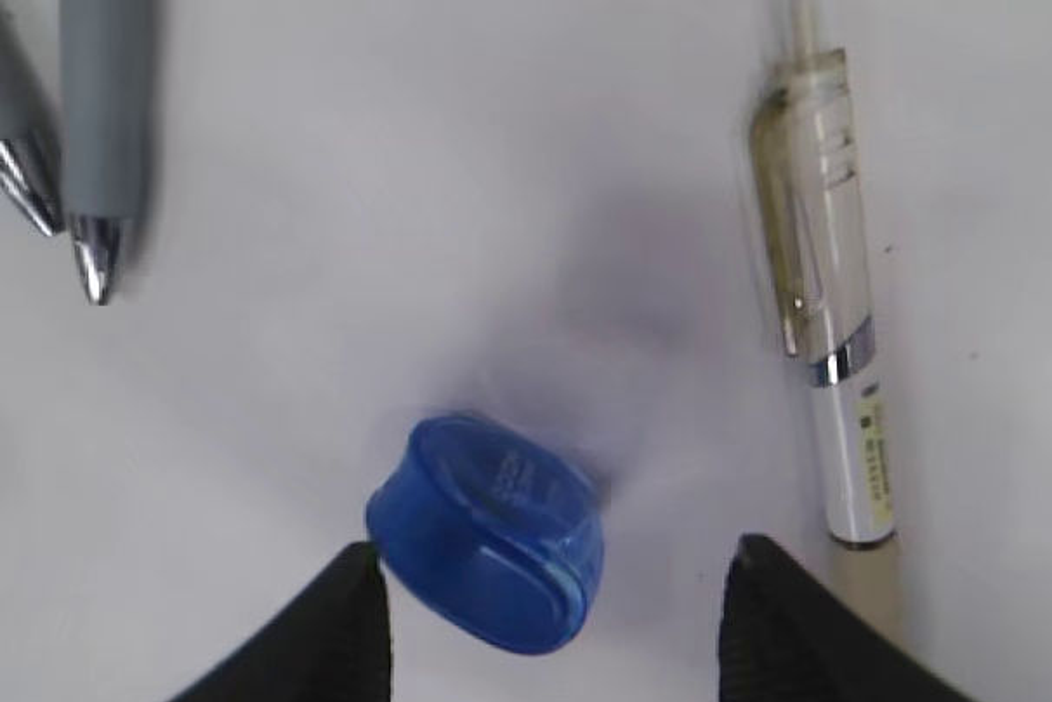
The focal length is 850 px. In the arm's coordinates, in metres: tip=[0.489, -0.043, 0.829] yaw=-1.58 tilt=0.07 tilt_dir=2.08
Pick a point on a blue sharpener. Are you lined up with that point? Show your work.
Blue sharpener: at (490, 553)
Where the gripper would land: (554, 513)
Offset right in the image ~ -0.010 m
Offset up in the image ~ -0.003 m
Image right, in the arm's axes = (cos(yaw), sin(yaw)) = (cos(-1.58), sin(-1.58)) = (-0.009, -1.000)
Image up, in the arm's axes = (-sin(yaw), cos(yaw)) = (1.000, -0.009)
Move = offset right * image right + offset up * image up = -0.010 * (-0.009, -1.000) + (-0.003) * (1.000, -0.009) = (-0.003, 0.010) m
Target = tip + move = (0.489, -0.043) + (-0.003, 0.010) = (0.486, -0.033) m
Distance to move = sqrt((-0.003)**2 + 0.010**2) = 0.010 m
Lined up (within 0.02 m)? 0.010 < 0.02, so yes
